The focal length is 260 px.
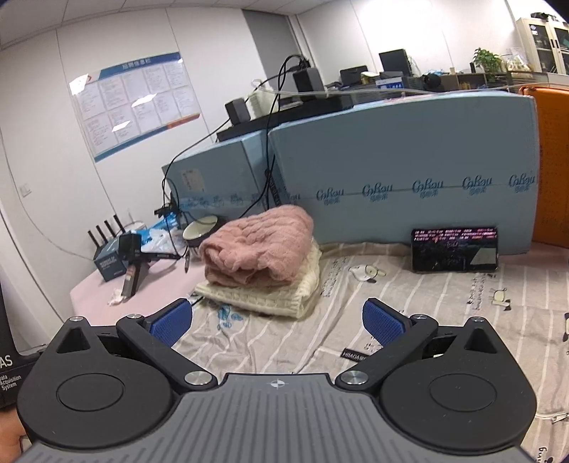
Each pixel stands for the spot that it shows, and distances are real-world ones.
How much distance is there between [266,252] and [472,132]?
37.2 centimetres

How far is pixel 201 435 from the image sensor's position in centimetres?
3.8

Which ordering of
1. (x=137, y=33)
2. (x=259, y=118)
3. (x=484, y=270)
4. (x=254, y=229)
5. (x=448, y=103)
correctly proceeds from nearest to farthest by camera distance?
(x=448, y=103) → (x=484, y=270) → (x=254, y=229) → (x=259, y=118) → (x=137, y=33)

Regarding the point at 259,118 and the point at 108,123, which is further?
the point at 108,123

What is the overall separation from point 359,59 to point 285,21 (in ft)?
4.326

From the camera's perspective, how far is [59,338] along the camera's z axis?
0.061 m

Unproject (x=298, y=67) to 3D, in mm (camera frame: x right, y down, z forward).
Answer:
(41, -323, 433)

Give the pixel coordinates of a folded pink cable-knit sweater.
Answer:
[256, 246]

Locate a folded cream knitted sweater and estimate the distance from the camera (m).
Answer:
(270, 292), 0.438 m

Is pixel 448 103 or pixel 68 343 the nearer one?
pixel 68 343

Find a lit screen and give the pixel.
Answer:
[456,249]

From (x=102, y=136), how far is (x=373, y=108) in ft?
7.120

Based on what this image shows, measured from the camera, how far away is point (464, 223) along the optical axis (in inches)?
14.38

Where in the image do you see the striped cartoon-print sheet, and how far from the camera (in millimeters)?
[443, 303], 318 millimeters

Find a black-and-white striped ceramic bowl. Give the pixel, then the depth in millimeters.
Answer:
[201, 229], 724 millimeters

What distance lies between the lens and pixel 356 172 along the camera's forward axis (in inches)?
16.51

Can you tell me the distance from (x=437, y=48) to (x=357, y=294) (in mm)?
3834

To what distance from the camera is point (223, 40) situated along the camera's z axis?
2.429 m

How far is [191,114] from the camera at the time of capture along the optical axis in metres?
2.306

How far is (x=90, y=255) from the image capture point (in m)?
1.716

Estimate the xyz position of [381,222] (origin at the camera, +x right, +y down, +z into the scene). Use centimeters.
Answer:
(18.3, -2.6, 44.4)

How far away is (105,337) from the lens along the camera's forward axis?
74mm
